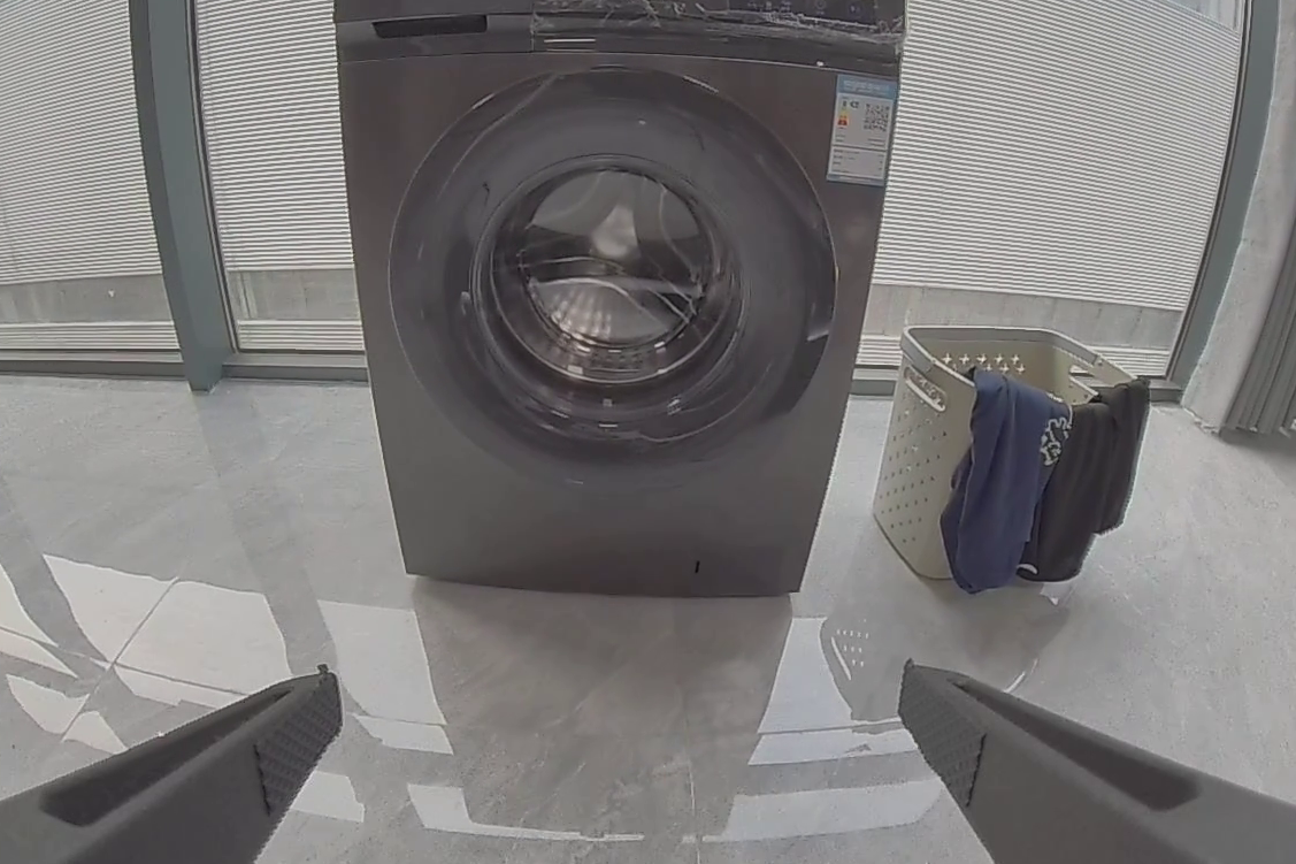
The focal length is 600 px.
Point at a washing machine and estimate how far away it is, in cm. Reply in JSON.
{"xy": [620, 151], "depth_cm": 58.7}
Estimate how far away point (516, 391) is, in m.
0.712
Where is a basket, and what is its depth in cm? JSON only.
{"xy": [934, 396], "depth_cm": 81.1}
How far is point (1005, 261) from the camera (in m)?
1.416
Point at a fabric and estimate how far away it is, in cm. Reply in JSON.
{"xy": [1087, 494], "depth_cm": 75.0}
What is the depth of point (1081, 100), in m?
1.220
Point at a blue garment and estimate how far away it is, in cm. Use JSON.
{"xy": [1018, 427], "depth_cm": 68.8}
